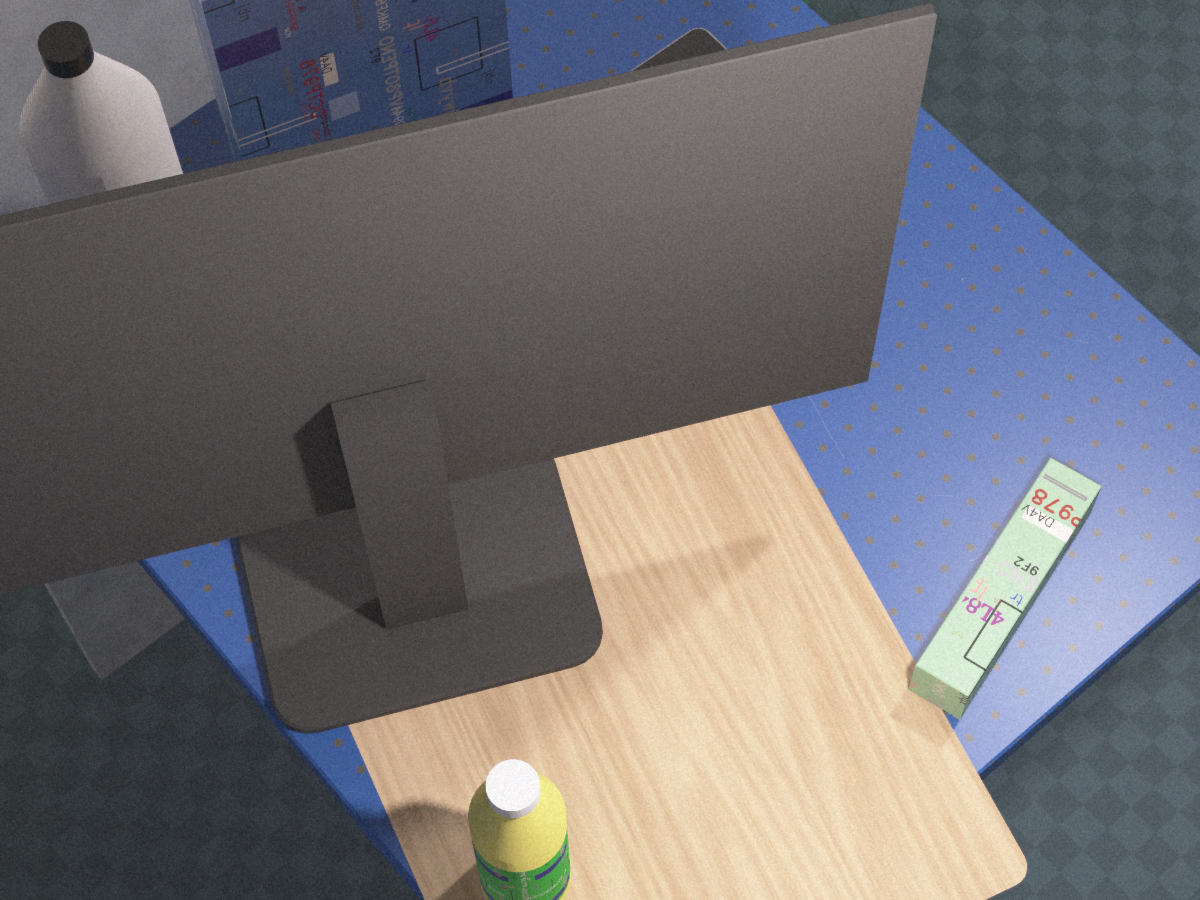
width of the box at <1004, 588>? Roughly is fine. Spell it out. Four centimetres
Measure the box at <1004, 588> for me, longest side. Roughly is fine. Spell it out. Eighteen centimetres
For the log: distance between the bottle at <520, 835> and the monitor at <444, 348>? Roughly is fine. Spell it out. Twenty-eight centimetres
